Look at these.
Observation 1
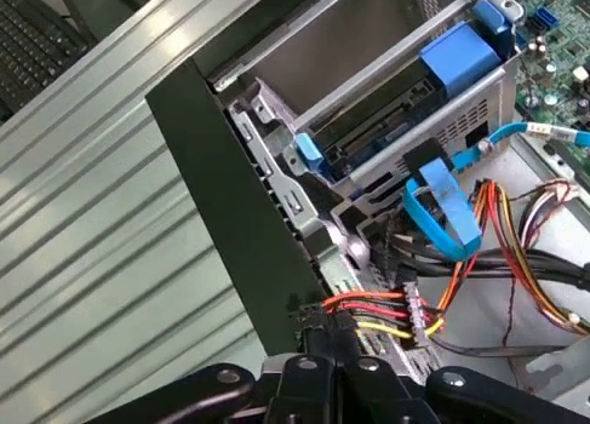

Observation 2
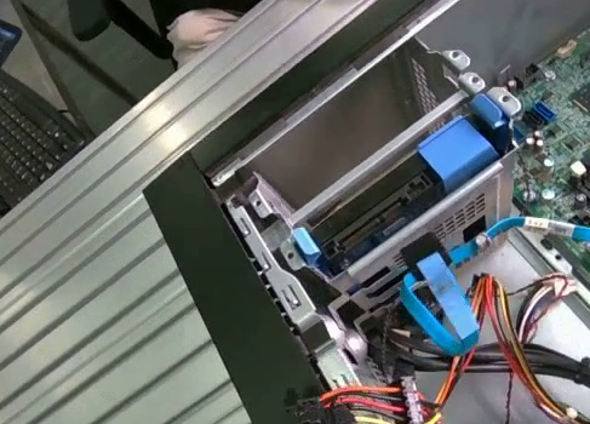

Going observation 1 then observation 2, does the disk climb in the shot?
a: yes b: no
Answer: b: no
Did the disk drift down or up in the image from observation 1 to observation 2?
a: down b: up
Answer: a: down
